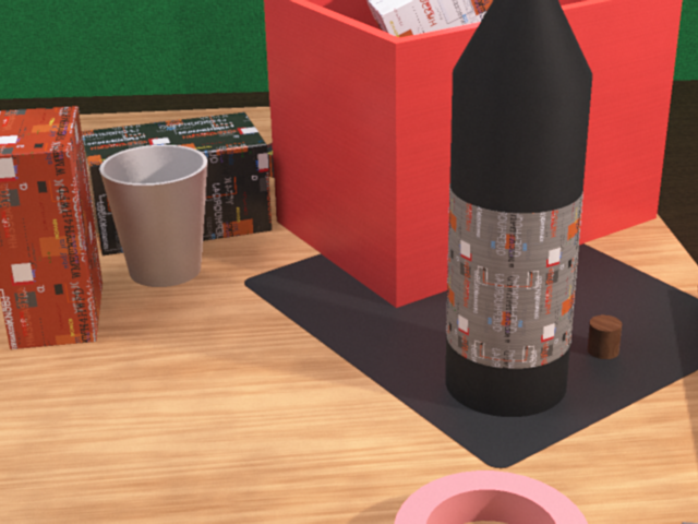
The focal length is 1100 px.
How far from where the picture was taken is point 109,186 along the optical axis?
90.1 cm

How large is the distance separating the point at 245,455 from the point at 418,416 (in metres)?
0.123

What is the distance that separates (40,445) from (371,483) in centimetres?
22.6

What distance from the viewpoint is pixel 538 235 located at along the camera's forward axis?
69.8cm

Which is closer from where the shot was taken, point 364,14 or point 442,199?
point 442,199

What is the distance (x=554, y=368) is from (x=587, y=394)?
46 millimetres

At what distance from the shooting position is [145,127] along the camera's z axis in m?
1.039

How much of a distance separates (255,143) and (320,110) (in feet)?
0.318

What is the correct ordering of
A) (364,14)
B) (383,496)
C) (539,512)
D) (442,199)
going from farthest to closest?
1. (364,14)
2. (442,199)
3. (383,496)
4. (539,512)

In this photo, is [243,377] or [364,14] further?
[364,14]

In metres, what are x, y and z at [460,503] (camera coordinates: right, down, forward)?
(0.067, 0.144, 0.659)

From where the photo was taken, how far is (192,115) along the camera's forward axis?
1323 millimetres

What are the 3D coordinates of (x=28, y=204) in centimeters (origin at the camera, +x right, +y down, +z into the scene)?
(-23.1, -4.1, 80.5)

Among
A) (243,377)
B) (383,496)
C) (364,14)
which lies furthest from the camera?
(364,14)

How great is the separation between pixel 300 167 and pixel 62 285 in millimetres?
245

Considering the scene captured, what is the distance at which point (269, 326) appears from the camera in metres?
0.879

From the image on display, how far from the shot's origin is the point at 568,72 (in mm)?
662

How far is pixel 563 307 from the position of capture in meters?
0.736

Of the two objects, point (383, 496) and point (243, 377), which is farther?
point (243, 377)

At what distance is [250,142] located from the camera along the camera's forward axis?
3.276ft

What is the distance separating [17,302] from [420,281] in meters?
0.315

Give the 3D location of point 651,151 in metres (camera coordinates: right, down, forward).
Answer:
(0.276, -0.101, 1.000)

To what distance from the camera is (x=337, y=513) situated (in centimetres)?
67.8
